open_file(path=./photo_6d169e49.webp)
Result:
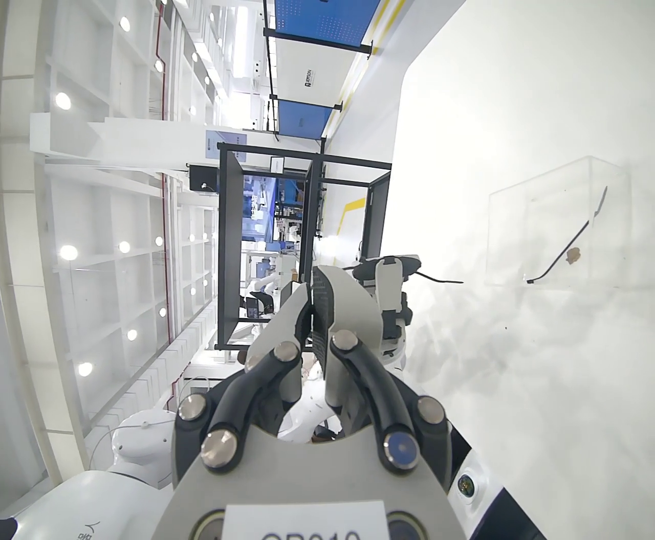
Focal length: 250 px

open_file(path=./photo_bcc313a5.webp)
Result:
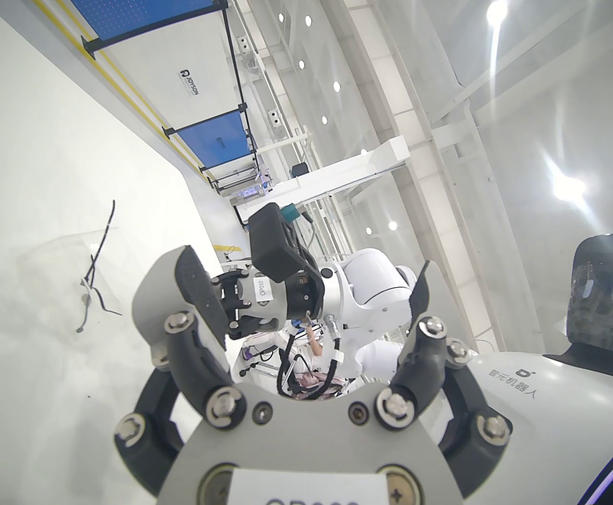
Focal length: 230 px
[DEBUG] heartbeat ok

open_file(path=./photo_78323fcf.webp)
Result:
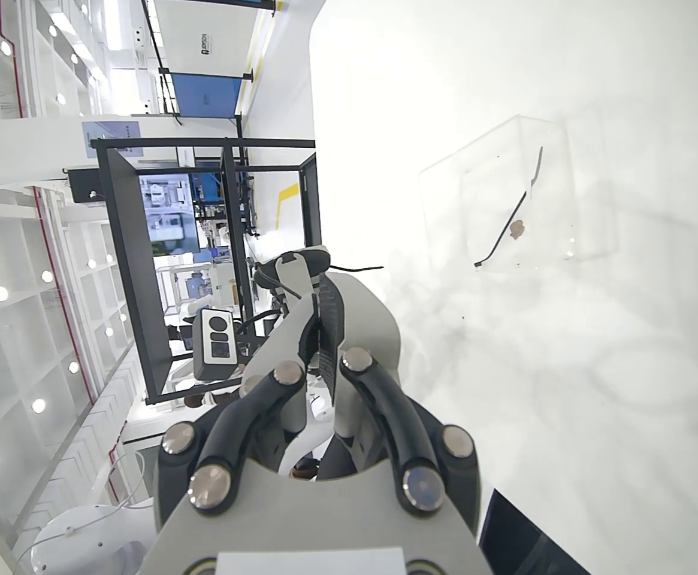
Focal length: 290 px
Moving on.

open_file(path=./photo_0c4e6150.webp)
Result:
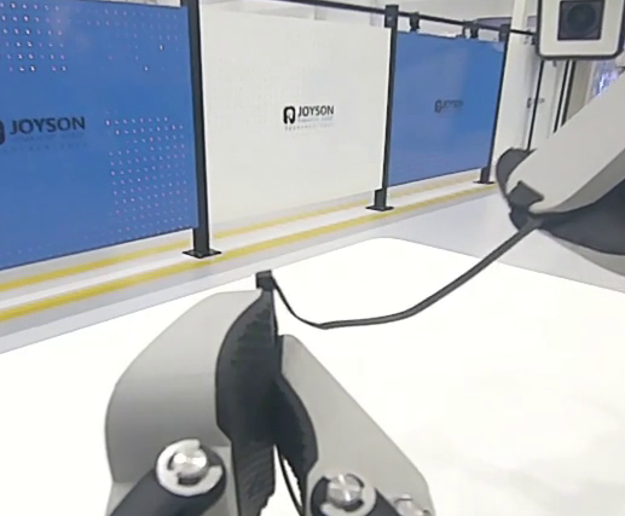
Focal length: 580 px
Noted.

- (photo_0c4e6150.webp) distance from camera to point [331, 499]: 0.08 m
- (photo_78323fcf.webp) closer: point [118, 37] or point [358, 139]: point [358, 139]
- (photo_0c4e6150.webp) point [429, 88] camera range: 3.92 m
